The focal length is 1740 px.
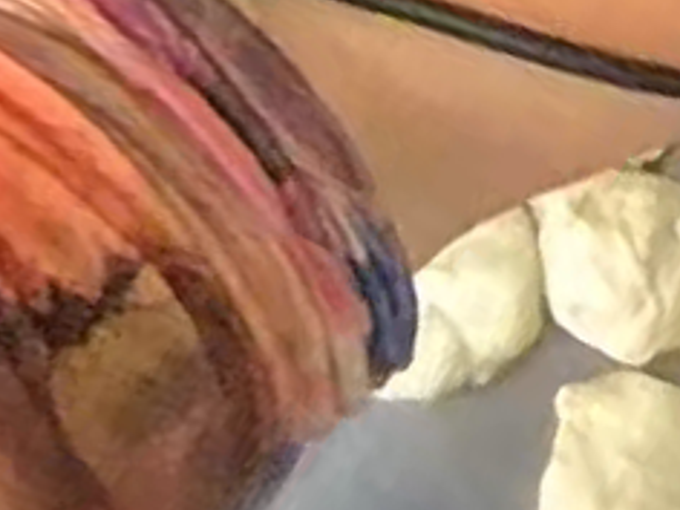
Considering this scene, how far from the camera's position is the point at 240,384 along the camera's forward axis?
0.920 feet

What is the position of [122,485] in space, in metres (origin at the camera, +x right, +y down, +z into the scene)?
(-0.033, 0.036, 0.273)

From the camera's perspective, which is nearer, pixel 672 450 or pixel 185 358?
pixel 185 358

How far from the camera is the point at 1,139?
0.866 feet

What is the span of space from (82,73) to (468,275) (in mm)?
361

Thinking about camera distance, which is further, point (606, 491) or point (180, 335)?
point (606, 491)

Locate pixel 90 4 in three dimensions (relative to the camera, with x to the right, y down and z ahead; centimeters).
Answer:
(-3.9, -3.9, 27.6)

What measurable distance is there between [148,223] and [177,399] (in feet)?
0.09

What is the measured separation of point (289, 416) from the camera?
0.30 metres

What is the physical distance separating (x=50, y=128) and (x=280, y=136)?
0.116 feet

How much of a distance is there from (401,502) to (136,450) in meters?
0.38

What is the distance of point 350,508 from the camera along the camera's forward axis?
2.094ft

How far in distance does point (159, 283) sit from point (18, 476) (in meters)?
0.04

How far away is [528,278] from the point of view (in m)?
0.63

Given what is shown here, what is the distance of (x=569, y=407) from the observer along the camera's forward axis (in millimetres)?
624

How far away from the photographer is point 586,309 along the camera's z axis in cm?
62.0

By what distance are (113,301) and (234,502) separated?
0.06m

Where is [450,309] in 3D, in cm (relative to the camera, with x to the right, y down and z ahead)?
(3.9, 1.9, 61.7)

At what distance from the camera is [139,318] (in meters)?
0.27

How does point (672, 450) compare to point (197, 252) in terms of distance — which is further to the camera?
point (672, 450)

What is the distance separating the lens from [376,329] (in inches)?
12.06
